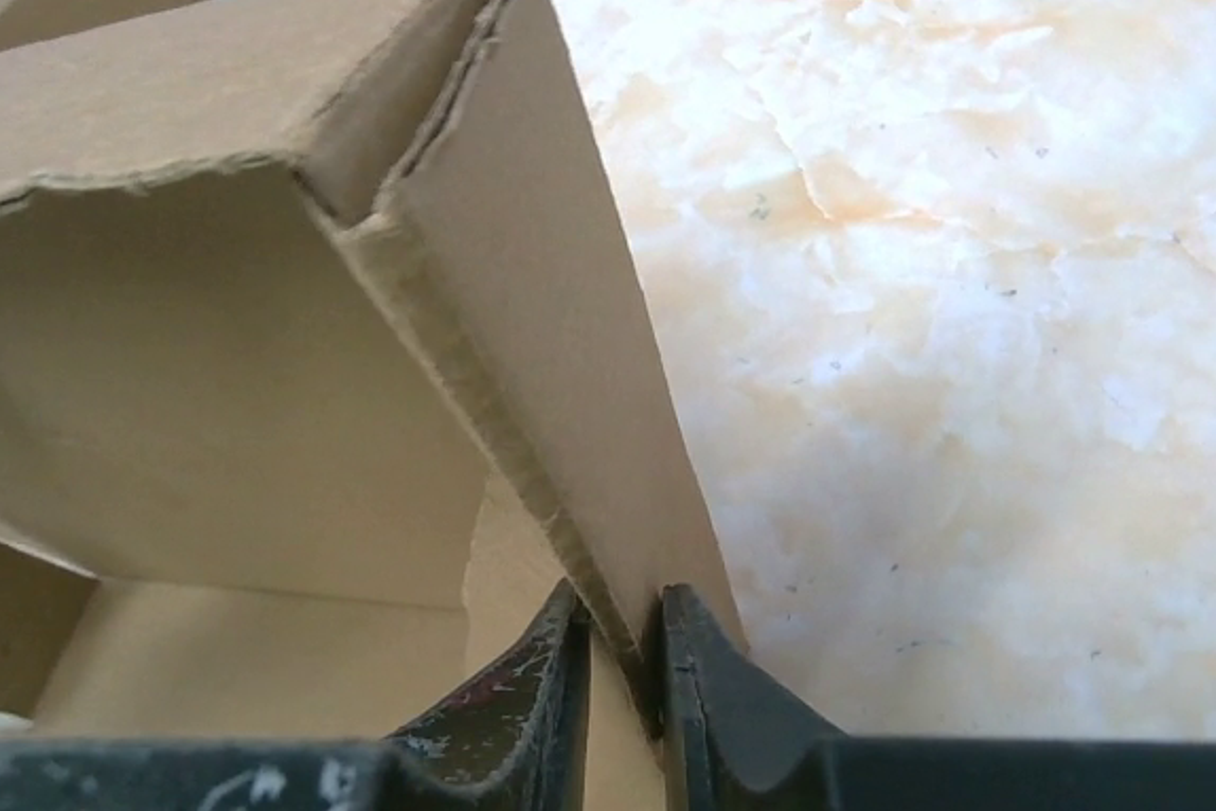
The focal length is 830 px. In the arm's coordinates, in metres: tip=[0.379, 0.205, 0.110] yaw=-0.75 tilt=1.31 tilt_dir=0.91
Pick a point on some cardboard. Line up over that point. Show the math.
Cardboard: at (301, 272)
Going straight down, the gripper lands at: (623, 612)
Gap right in the image ≈ -0.053 m
Gap up in the image ≈ 0.061 m
Image right, in the arm's axes = (cos(yaw), sin(yaw)) = (cos(-0.75), sin(-0.75)) = (0.732, -0.682)
Image up, in the arm's axes = (-sin(yaw), cos(yaw)) = (0.682, 0.732)
Move = gap right × image right + gap up × image up = -0.053 × (0.732, -0.682) + 0.061 × (0.682, 0.732) = (0.003, 0.081) m
New position = tip + move = (0.379, 0.205) + (0.003, 0.081) = (0.382, 0.286) m
Distance to move = √(0.003² + 0.081²) = 0.081 m
Lined up before the move (within 0.02 m)? 0.081 ≥ 0.02, so no
